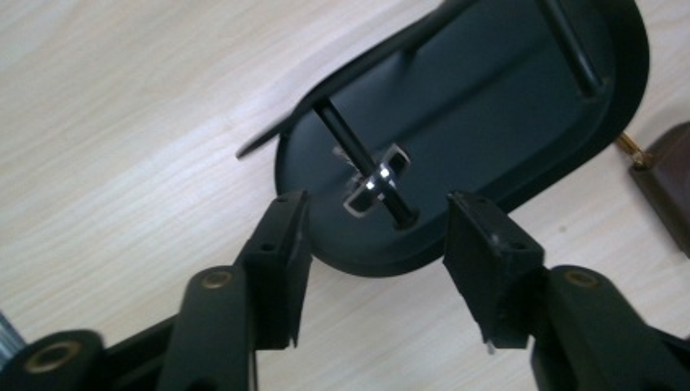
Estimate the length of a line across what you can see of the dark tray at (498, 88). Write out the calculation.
Actual size ≈ 16.2 cm
Edge pixels: (406, 30), (518, 204)
Apparent size = √((518 − 406)² + (204 − 30)²) = 207 px
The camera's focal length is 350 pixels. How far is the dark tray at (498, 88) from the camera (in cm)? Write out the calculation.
Depth = focal length × actual size ÷ apparent size = 350 × 16.2 ÷ 207 = 27.4 cm
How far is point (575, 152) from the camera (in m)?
0.284
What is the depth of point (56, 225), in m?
0.259
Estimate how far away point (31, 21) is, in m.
0.244
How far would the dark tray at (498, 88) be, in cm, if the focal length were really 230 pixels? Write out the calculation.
Depth = focal length × actual size ÷ apparent size = 230 × 16.2 ÷ 207 = 18.0 cm
